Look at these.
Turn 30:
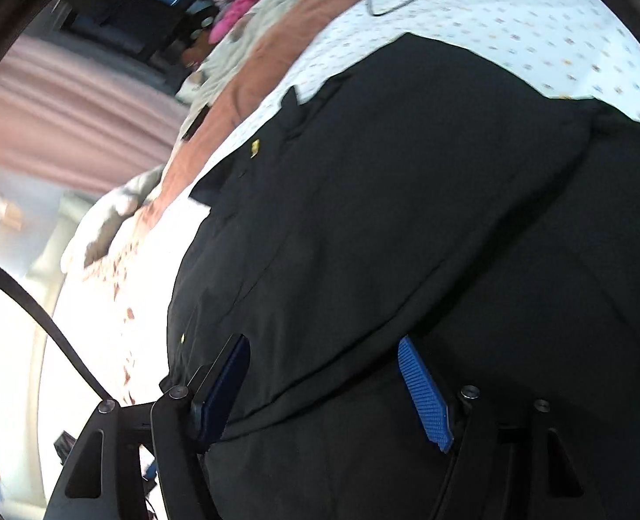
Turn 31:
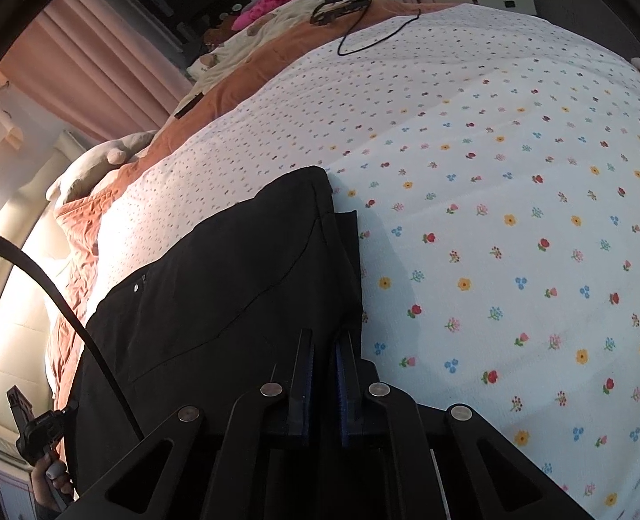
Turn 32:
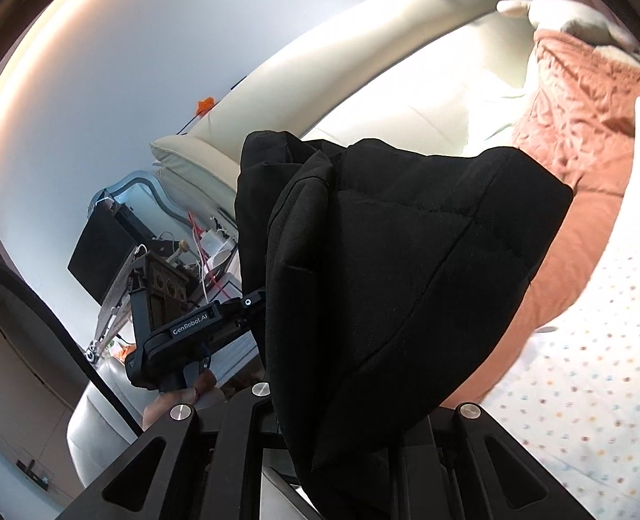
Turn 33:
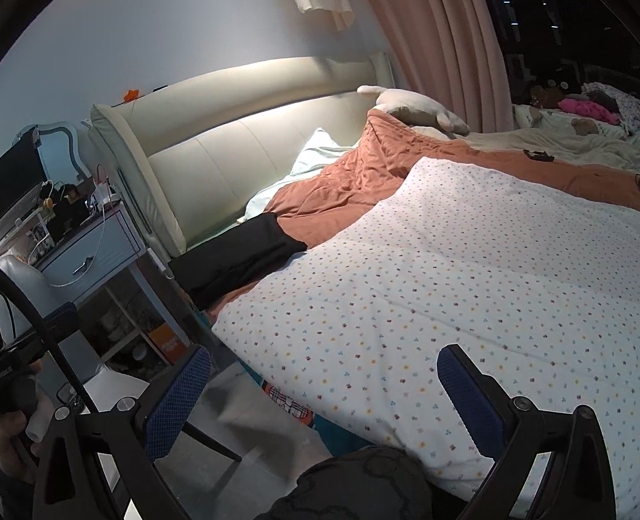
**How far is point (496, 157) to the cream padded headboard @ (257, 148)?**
104.0 centimetres

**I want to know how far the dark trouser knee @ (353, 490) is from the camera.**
22.2 centimetres

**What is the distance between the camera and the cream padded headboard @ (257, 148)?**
123.5 centimetres

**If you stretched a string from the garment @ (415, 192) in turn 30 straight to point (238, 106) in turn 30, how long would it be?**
48.1 centimetres

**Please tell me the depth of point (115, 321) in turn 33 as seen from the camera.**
93.0 centimetres

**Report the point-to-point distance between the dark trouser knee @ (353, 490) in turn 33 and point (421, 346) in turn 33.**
23.3 centimetres

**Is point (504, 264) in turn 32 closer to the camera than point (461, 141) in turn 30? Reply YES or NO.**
YES

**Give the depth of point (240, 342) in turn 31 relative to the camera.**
15.4 centimetres

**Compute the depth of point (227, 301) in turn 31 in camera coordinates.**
17.3 centimetres

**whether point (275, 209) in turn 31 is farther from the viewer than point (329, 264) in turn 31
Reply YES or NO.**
YES

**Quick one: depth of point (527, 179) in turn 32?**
6.2 centimetres

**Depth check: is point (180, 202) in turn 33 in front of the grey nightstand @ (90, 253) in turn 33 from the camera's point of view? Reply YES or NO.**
NO

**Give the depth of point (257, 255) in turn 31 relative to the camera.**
17.9 centimetres

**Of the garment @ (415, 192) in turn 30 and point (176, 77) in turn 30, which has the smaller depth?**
The garment @ (415, 192) in turn 30

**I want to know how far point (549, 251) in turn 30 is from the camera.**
9.7 centimetres

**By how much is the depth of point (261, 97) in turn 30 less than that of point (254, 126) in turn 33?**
74.8 centimetres

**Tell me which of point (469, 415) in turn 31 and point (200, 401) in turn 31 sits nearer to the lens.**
Point (469, 415) in turn 31

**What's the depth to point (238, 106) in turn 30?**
48.7 centimetres

